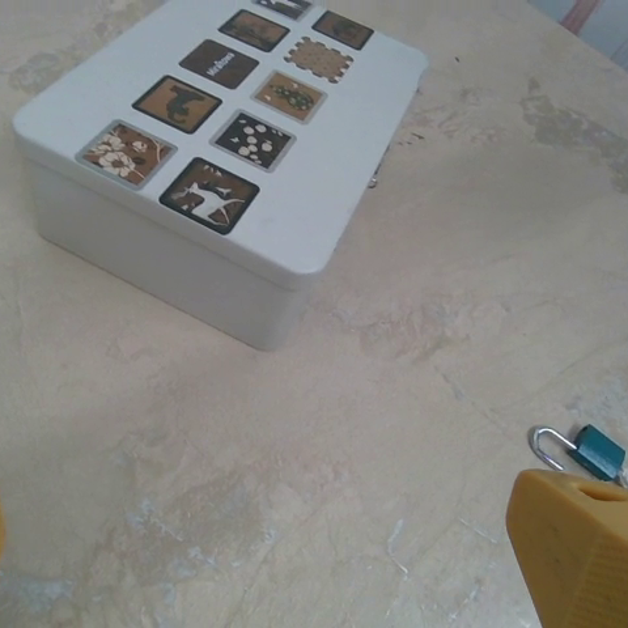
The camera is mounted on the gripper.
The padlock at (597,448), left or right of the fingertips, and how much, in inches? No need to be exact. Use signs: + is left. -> -8
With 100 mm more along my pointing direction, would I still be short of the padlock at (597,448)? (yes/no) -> yes
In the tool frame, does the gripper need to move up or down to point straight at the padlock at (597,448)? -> down
